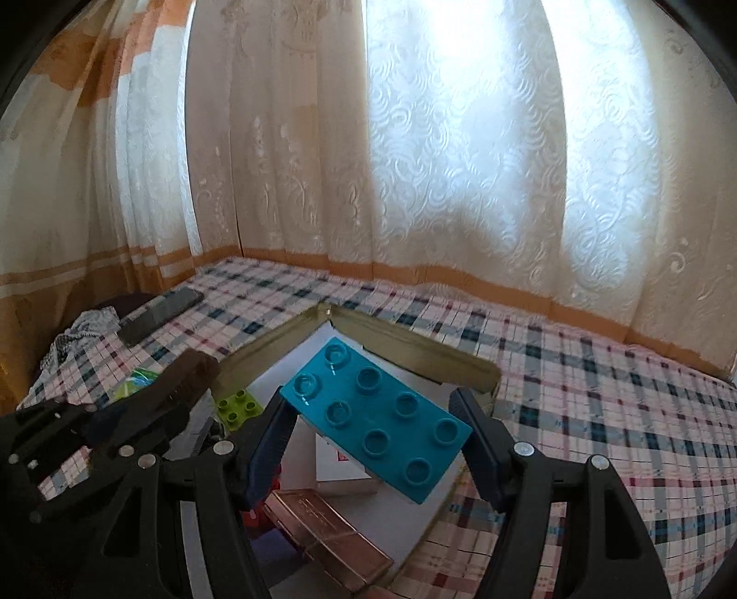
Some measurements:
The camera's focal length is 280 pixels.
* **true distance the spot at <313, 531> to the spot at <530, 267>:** 0.380 m
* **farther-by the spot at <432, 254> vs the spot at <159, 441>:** 0.321 m
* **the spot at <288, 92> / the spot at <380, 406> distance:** 0.471 m
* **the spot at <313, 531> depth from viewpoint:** 0.110 m
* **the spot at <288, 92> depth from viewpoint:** 0.327 m
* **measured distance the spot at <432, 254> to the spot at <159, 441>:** 0.404 m
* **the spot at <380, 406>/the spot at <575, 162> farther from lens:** the spot at <575, 162>
